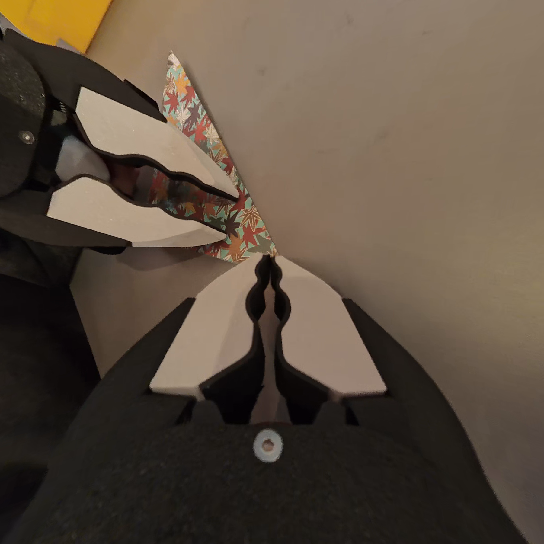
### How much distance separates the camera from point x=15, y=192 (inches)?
4.7 in.

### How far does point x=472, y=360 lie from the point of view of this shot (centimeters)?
10.2 cm.

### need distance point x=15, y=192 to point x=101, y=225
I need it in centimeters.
3.8 cm.

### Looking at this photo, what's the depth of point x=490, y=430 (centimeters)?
9.6 cm.

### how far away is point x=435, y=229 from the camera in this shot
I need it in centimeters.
11.3 cm.

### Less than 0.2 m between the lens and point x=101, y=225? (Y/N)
Y.

